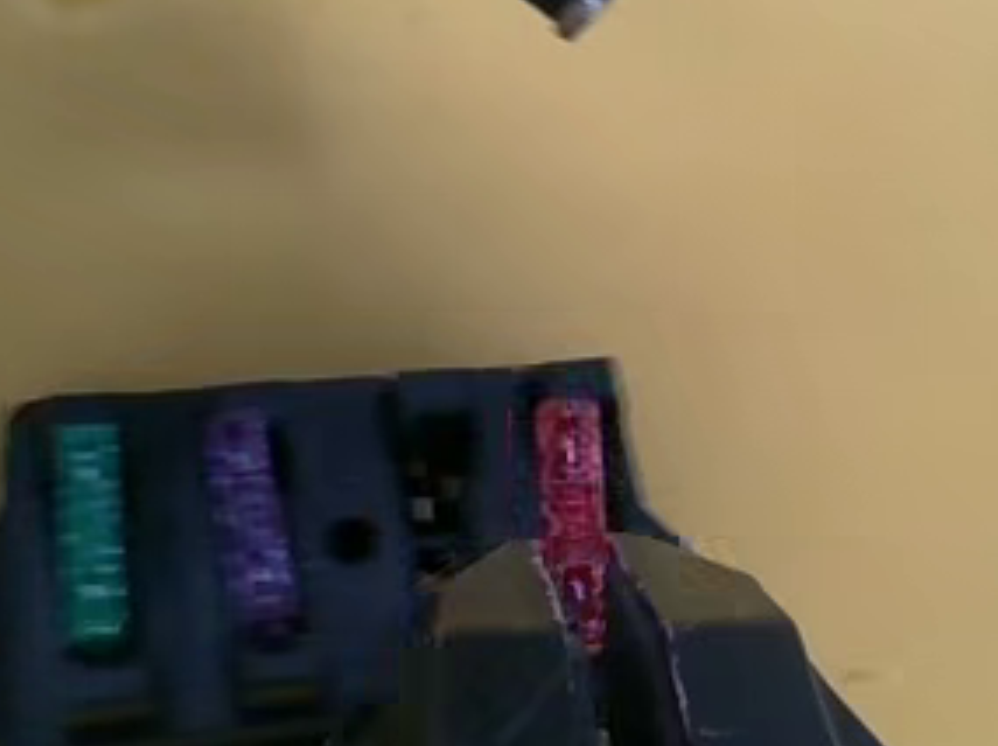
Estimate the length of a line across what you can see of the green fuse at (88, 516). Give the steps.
Actual size ≈ 2.2 cm
Opposite edges: (84, 424), (95, 651)
Size in the image = √((95 - 84)² + (651 - 424)²) = 227 px
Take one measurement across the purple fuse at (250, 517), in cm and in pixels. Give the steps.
Actual size ≈ 2.2 cm
Opposite edges: (234, 413), (270, 641)
Size in the image = √((270 - 234)² + (641 - 413)²) = 231 px
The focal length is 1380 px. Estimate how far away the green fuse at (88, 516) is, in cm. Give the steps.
Depth = focal length · actual size / size in the image = 1380 · 2.2 / 227 = 13.4 cm
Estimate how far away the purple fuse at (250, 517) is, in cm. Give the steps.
Depth = focal length · actual size / size in the image = 1380 · 2.2 / 231 = 13.1 cm
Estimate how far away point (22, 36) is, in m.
0.166
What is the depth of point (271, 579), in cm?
12.6
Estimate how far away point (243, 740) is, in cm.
12.5
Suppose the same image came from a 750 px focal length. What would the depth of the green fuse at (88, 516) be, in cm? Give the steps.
Depth = focal length · actual size / size in the image = 750 · 2.2 / 227 = 7.3 cm
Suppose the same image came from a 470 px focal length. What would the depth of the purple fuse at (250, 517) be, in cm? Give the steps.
Depth = focal length · actual size / size in the image = 470 · 2.2 / 231 = 4.5 cm
